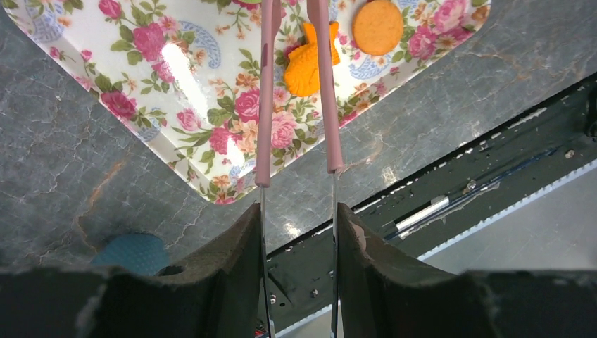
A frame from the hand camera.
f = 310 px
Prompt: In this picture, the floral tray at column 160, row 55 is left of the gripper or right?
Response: Left

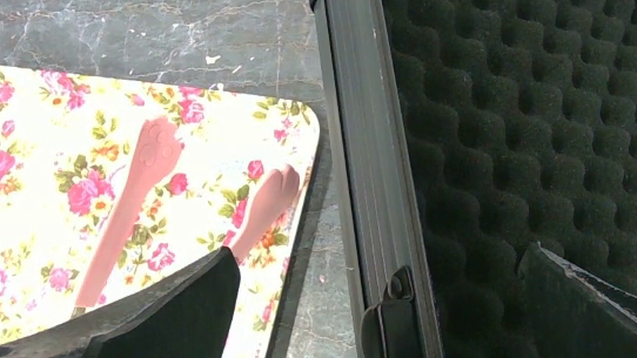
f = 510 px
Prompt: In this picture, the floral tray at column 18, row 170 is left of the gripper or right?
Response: Left

